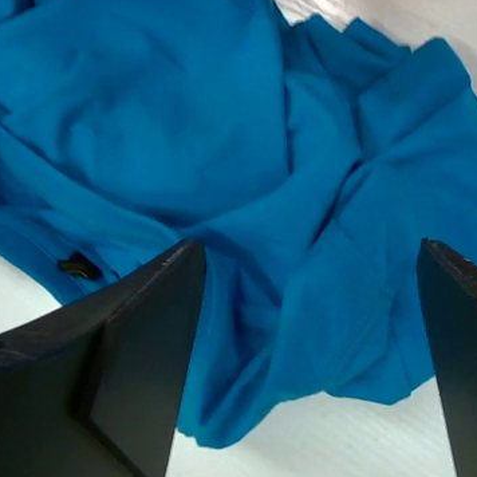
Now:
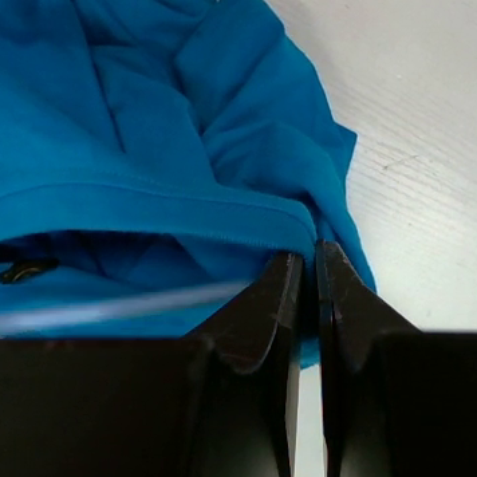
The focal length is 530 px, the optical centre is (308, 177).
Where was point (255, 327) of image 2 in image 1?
on the gripper
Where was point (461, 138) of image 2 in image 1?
out of view
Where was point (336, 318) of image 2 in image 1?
on the gripper
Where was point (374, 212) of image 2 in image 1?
out of view
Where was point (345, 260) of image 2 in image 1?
on the gripper
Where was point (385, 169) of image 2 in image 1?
out of view
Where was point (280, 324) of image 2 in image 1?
on the gripper
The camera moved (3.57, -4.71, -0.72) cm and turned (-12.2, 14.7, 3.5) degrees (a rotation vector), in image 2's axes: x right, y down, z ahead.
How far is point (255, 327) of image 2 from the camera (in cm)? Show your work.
Same point in image 1: it moves with the camera, so can't triangulate
Estimated depth ≈ 8.4 cm
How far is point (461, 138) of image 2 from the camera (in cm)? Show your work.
Same point in image 1: out of view, so can't triangulate
Estimated depth ≈ 30.4 cm
